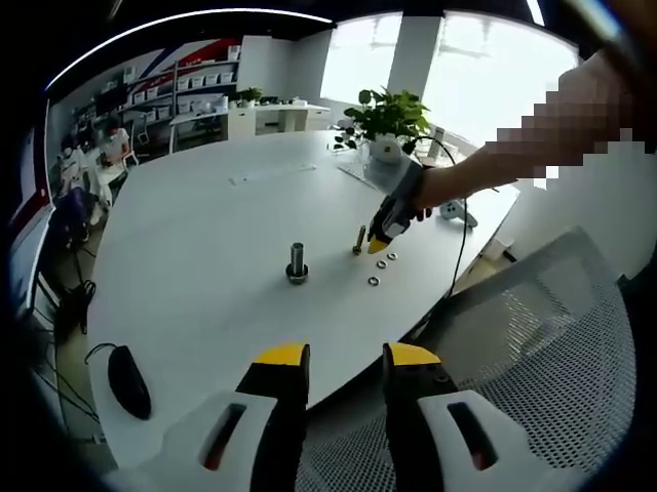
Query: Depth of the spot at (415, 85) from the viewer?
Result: Around 214.6 cm
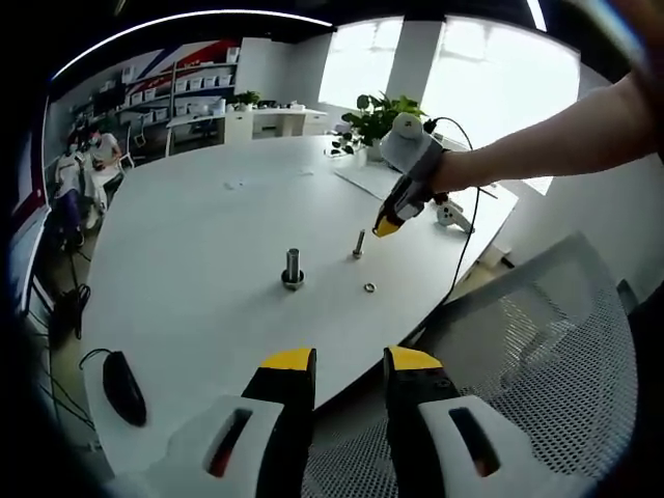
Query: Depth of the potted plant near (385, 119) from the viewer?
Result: Around 86.4 cm
